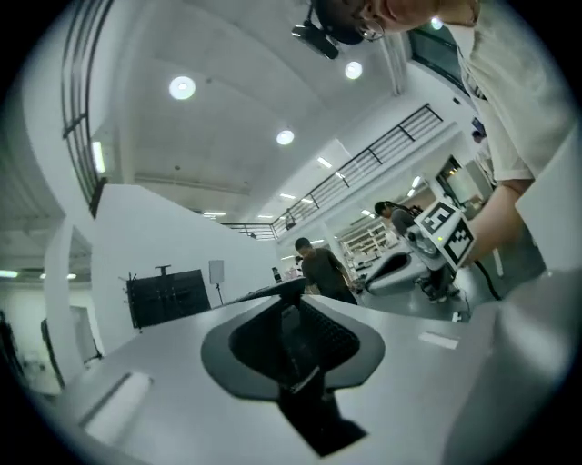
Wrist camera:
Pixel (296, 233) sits 5.6 m from the camera.
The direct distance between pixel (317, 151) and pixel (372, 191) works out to 3.6 m.
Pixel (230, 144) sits 4.6 m from the camera.
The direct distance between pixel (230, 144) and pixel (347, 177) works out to 4.5 m.
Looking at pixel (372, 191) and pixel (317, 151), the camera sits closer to pixel (372, 191).
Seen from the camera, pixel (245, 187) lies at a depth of 7.0 m.
